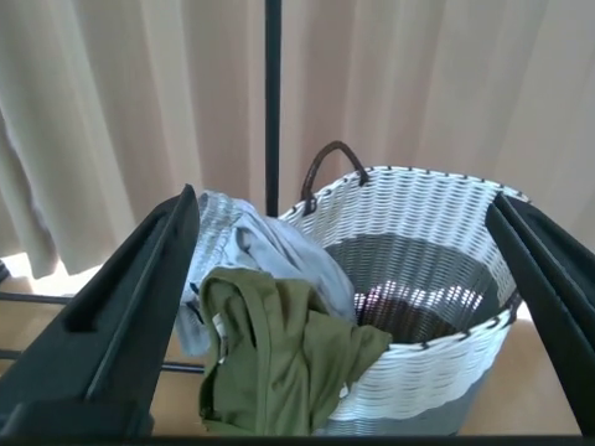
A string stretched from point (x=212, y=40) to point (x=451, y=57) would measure forty-two centimetres.
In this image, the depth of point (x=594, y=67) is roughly sixty-nine centimetres.
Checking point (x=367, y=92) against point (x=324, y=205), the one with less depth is point (x=324, y=205).
